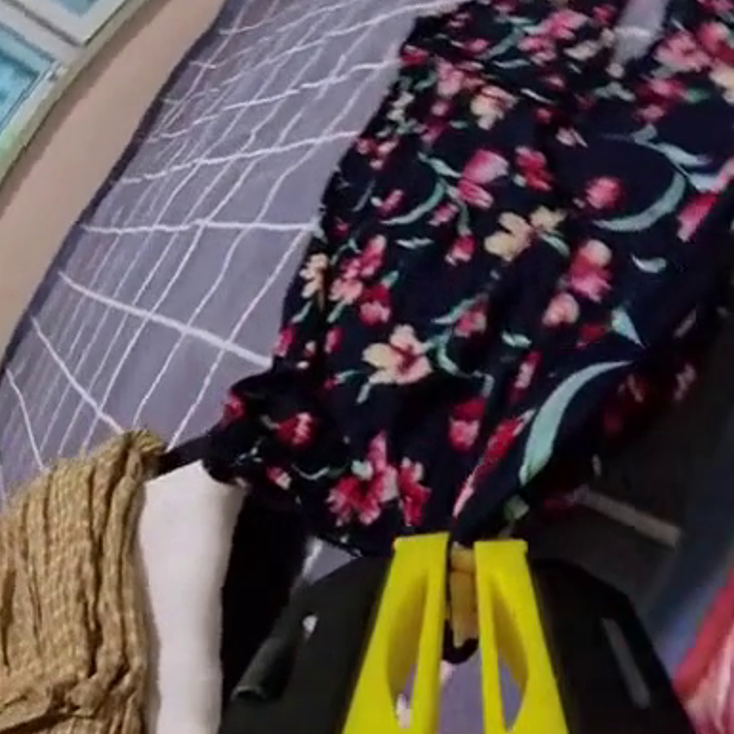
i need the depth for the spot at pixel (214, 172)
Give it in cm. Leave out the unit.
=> 114.4
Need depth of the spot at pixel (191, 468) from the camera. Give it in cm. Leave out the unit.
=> 42.4
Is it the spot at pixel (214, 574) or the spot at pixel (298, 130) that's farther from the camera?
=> spot at pixel (298, 130)
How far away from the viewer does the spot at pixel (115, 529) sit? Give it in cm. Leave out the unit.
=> 39.4
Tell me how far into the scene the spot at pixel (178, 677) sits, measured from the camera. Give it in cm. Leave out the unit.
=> 32.2
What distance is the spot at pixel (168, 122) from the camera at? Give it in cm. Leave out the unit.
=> 178.0
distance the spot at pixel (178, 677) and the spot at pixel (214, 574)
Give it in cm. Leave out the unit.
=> 7.9
